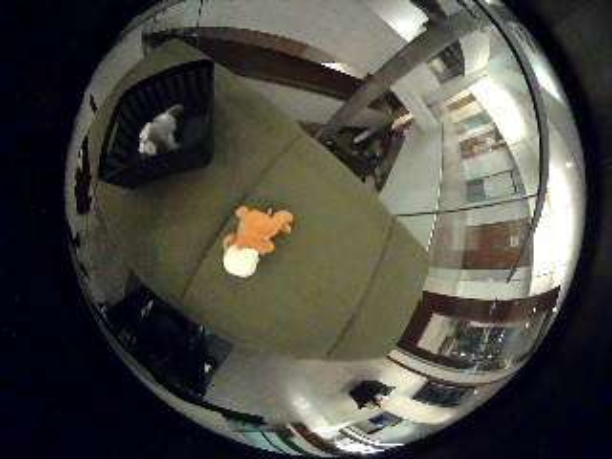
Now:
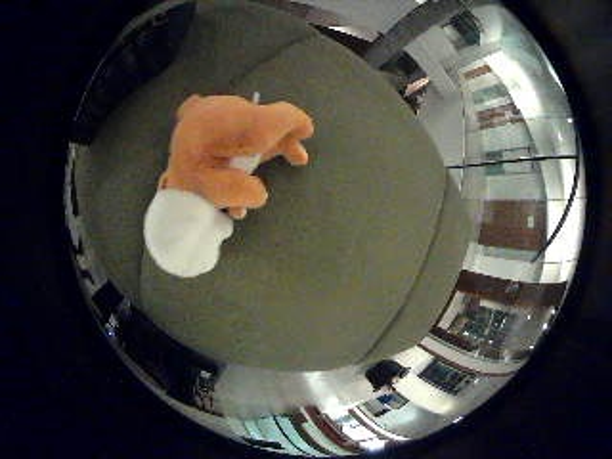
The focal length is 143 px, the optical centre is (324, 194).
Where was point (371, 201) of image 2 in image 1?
[324, 246]
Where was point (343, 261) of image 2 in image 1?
[307, 276]
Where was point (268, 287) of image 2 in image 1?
[270, 287]
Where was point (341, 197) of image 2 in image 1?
[307, 245]
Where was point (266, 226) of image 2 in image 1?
[271, 258]
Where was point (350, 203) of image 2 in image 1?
[312, 248]
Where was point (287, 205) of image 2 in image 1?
[281, 249]
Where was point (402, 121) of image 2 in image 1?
[350, 196]
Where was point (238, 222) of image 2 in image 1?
[259, 256]
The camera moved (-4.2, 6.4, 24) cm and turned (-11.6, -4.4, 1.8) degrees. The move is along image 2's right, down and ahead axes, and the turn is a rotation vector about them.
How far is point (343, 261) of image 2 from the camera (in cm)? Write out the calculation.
In image 1: (307, 276)
Lens distortion: too large to triangulate
Estimated depth ≈ 21.7 cm
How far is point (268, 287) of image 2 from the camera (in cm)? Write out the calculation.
In image 1: (270, 287)
Lens distortion: too large to triangulate
Estimated depth ≈ 16.8 cm
